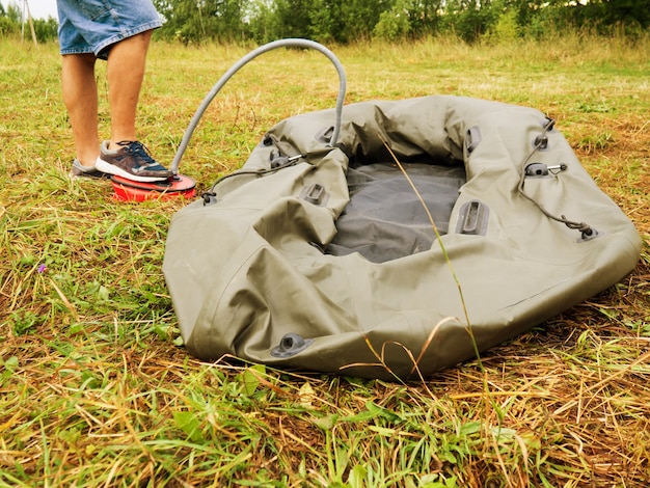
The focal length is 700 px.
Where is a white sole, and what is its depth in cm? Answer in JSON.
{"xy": [125, 173], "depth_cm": 258.2}
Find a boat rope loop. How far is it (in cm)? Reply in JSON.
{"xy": [562, 218], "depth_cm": 198.6}
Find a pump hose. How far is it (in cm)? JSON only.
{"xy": [248, 59], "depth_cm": 240.8}
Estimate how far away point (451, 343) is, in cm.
167.4
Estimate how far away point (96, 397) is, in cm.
162.8
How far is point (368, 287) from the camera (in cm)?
179.9
